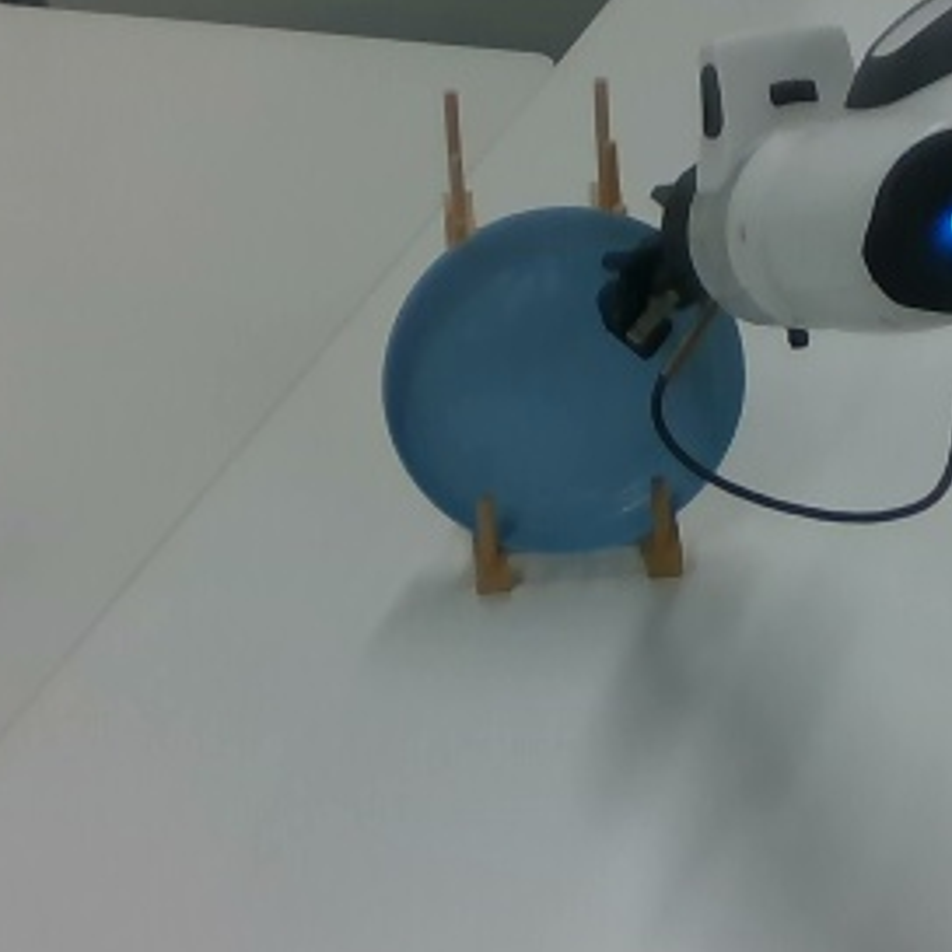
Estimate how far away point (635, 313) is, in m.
1.038
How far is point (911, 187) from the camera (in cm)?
78.2
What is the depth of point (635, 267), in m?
1.065
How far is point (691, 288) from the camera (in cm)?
99.1
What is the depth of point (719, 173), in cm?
91.0
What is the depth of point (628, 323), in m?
1.028
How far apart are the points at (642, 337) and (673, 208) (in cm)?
7.4
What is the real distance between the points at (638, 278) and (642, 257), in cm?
2.9
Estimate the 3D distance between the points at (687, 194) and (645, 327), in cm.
8.1
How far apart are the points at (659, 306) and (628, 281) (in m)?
0.055
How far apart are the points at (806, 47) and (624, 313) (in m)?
0.165
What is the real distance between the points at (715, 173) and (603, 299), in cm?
16.6
